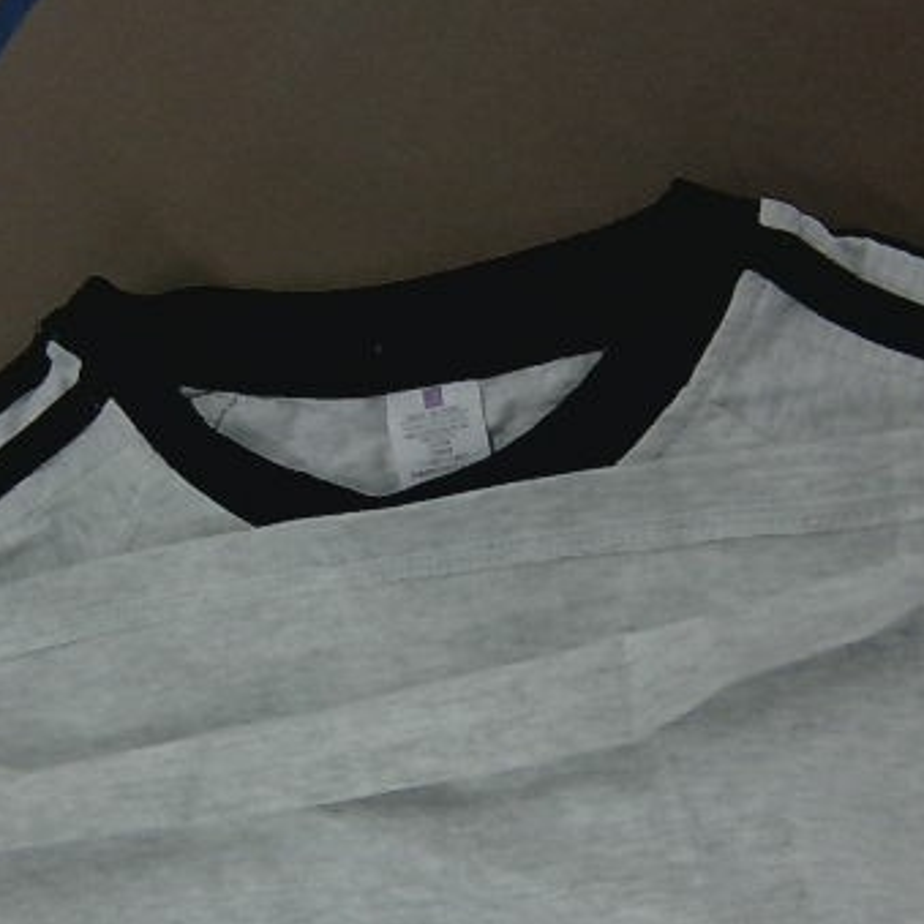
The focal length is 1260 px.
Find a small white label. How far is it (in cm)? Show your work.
Position in the image: (440, 434)
Edge pixels: (390, 442), (483, 423)
Apparent size = √((483 − 390)² + (442 − 423)²) = 95 px
Real size ≈ 2.6 cm
Depth = focal length × real size / apparent size = 1260 × 2.6 / 95 = 34.5 cm
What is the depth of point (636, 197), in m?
0.31
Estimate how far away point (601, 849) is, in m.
0.33
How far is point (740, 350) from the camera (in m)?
0.31
